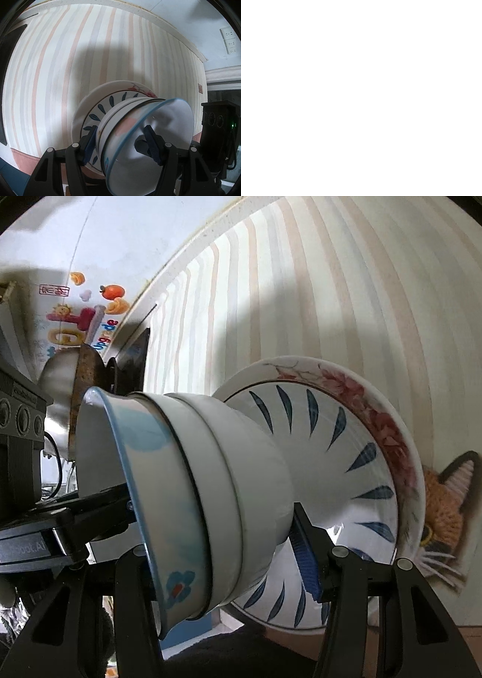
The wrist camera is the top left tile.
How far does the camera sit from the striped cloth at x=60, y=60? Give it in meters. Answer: Depth: 0.152 m.
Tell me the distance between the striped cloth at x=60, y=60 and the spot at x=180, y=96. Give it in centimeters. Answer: Roughly 37.0 cm in a straight line.
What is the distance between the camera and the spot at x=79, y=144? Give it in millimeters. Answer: It's about 74 mm away.
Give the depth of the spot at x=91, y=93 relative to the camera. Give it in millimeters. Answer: Roughly 134 mm from the viewpoint.
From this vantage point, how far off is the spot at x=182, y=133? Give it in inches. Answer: The depth is 3.9 in.
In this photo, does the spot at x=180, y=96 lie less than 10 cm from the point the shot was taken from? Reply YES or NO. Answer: NO
